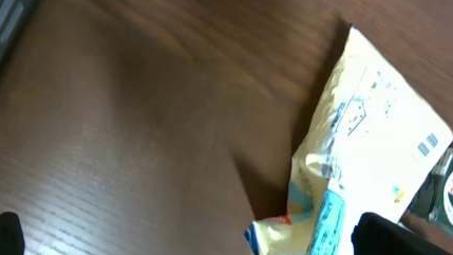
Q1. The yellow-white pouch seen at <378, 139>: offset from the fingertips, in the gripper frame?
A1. 14.2 centimetres to the right, then 5.6 centimetres down, then 14.5 centimetres forward

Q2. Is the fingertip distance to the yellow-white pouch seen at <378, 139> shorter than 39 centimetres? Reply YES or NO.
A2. YES

